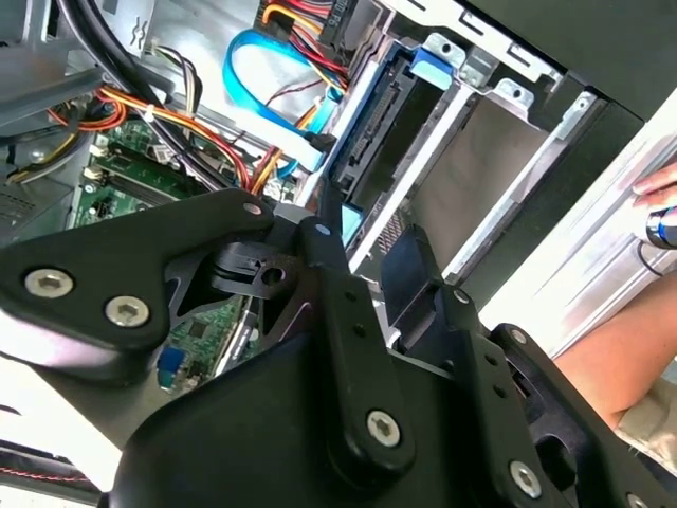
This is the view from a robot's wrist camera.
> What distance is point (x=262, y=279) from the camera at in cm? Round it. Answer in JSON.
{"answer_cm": 12}
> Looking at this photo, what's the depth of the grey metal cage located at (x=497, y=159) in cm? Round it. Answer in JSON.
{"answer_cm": 24}
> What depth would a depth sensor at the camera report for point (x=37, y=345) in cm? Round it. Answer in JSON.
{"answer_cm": 6}
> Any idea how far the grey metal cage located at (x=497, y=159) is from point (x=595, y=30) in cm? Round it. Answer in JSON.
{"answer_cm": 10}
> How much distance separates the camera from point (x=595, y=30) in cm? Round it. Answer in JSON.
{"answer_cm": 15}
